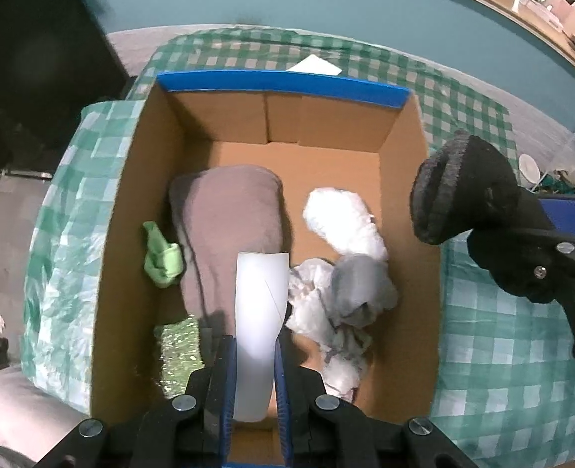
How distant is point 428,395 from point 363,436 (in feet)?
0.449

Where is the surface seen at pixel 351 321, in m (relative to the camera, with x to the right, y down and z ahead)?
(0.052, 0.069, 0.236)

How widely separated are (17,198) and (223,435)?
162.7 cm

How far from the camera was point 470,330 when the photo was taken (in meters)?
0.284

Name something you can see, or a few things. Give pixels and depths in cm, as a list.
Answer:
- box (114,237): 19.4 cm
- white roll (260,317): 11.5 cm

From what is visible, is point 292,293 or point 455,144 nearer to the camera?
point 455,144

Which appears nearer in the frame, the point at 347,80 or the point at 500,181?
the point at 500,181

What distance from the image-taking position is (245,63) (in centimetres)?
80.7

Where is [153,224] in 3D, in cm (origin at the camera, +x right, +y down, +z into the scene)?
(-11.6, -1.0, 24.8)

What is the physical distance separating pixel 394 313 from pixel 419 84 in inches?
32.24

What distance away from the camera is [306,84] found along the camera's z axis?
239 millimetres

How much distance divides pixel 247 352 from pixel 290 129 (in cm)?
25.0

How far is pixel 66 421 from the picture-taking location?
467 mm

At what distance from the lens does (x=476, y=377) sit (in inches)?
10.60

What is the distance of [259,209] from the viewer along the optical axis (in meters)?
0.275

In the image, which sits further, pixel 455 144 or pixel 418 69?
pixel 418 69

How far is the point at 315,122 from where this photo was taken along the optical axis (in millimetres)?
291

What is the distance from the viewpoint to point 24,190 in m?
1.060
